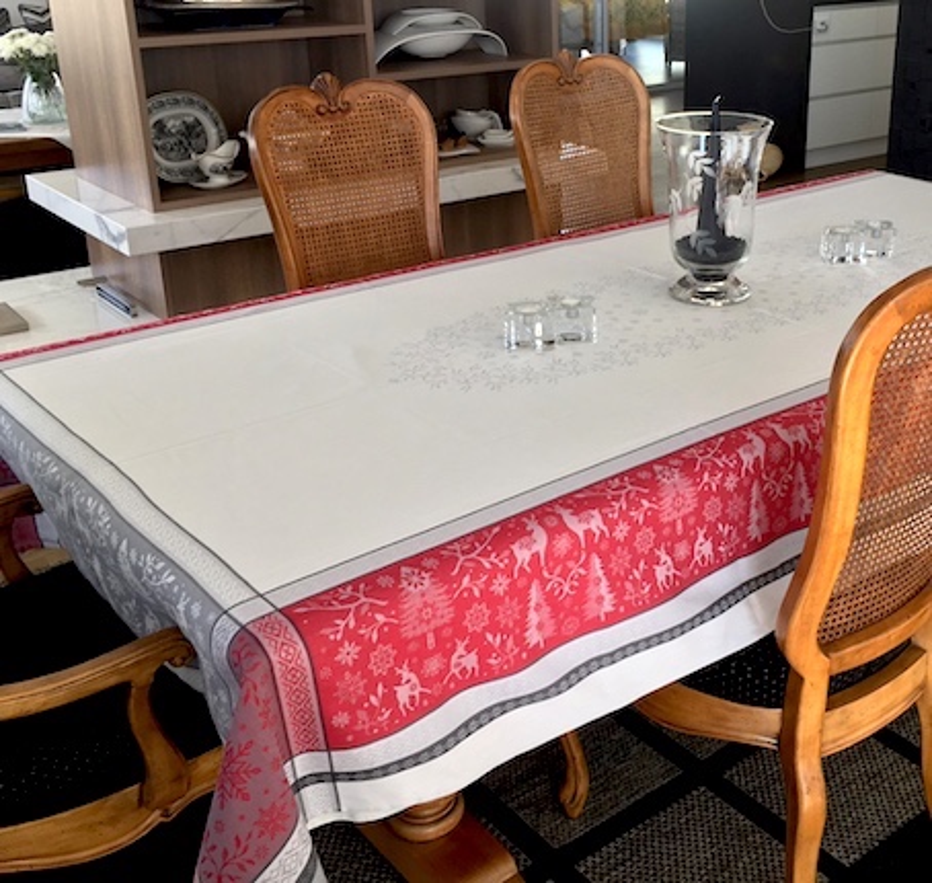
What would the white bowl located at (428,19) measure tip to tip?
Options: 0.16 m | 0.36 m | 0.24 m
0.24 m
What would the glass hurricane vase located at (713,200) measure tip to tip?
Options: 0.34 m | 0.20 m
0.34 m
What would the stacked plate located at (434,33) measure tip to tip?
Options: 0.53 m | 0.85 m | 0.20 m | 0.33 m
0.33 m
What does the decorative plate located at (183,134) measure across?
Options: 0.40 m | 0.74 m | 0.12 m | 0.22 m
0.22 m
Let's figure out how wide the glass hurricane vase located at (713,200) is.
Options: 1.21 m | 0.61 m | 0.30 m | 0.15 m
0.15 m
